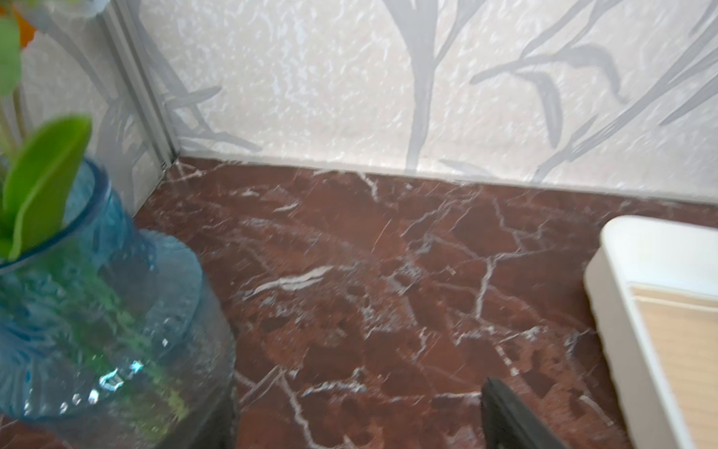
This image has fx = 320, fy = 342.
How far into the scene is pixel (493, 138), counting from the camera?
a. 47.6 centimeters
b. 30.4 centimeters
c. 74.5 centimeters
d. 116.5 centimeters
a
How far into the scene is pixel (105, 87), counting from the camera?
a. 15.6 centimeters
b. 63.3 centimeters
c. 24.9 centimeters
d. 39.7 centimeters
d
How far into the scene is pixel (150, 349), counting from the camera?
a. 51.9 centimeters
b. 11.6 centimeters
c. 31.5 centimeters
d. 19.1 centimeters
d
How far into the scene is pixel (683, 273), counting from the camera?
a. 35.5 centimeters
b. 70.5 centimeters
a
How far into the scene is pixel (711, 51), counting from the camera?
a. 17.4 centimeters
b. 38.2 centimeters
b
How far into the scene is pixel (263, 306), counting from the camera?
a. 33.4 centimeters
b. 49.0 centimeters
a
